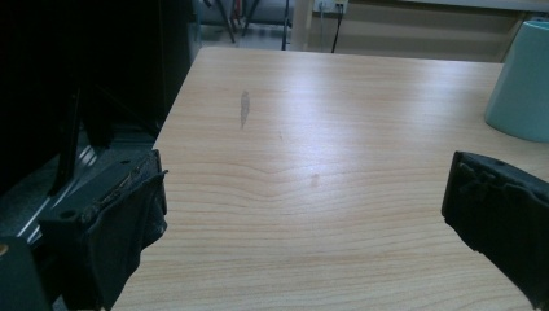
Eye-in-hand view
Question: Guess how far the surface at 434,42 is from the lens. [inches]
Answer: Approximately 58.3 in.

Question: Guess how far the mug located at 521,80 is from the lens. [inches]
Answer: Approximately 10.7 in.

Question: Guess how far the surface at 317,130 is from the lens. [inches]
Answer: Approximately 10.6 in.

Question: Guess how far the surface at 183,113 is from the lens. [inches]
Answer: Approximately 10.9 in.

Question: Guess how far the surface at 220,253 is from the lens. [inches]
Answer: Approximately 5.9 in.

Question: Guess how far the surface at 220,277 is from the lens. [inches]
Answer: Approximately 5.5 in.

